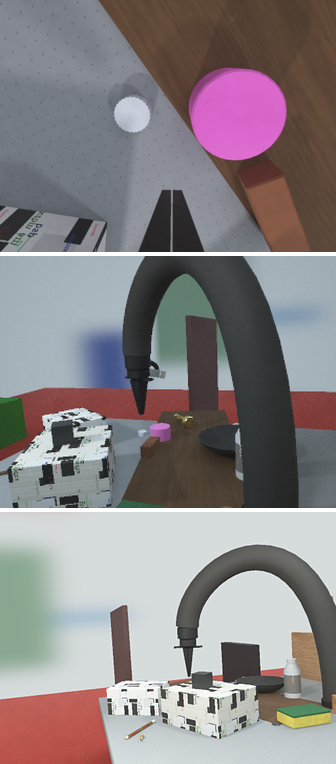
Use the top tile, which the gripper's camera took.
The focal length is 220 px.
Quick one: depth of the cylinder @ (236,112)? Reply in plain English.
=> I'd say 13.3 centimetres.
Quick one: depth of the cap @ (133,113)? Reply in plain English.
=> I'd say 16.5 centimetres.
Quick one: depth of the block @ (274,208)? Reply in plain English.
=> I'd say 16.1 centimetres.
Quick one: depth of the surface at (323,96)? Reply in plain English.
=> I'd say 16.4 centimetres.
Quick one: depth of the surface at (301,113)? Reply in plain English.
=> I'd say 16.8 centimetres.
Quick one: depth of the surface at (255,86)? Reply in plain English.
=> I'd say 12.8 centimetres.
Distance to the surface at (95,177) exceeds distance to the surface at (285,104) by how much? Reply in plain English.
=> Depth difference is 6.2 centimetres.
